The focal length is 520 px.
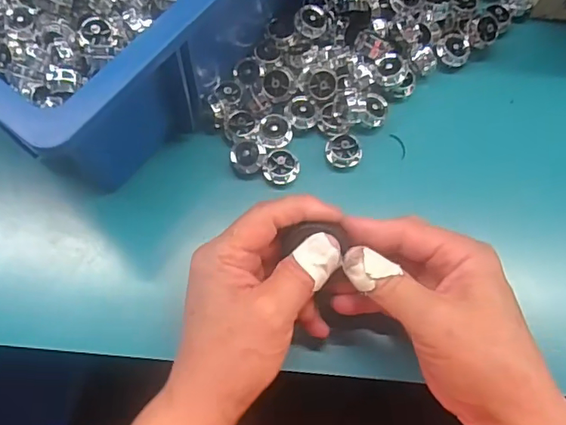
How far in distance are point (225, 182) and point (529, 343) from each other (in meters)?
0.212

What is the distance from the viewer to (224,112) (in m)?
0.373

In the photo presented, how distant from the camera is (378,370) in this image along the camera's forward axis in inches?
12.59

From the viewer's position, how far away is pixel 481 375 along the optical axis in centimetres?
24.3

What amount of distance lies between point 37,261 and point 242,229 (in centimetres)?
15.6

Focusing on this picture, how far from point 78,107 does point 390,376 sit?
234 millimetres

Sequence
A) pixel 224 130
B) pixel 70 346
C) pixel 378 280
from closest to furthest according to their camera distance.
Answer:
pixel 378 280, pixel 70 346, pixel 224 130

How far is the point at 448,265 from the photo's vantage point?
275 mm

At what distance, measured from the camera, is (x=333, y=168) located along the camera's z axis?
0.371 meters

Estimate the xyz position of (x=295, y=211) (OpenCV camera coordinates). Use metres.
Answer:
(0.007, -0.001, 0.279)

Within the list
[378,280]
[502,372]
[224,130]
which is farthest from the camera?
[224,130]

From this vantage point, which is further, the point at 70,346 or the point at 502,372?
the point at 70,346

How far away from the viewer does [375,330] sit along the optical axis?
1.066ft

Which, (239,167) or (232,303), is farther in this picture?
(239,167)

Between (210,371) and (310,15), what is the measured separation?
0.900 ft

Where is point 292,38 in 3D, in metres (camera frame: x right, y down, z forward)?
(0.007, -0.132, 0.396)

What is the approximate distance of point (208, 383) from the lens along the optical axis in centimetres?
25.3

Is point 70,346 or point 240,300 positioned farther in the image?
point 70,346

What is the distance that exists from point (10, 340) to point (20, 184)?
10.5 cm

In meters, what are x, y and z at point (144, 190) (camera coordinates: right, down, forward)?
(-0.097, -0.015, 0.363)

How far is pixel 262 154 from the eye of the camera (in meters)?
0.361

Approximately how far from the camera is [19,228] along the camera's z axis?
347 mm

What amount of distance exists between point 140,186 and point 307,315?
152 mm
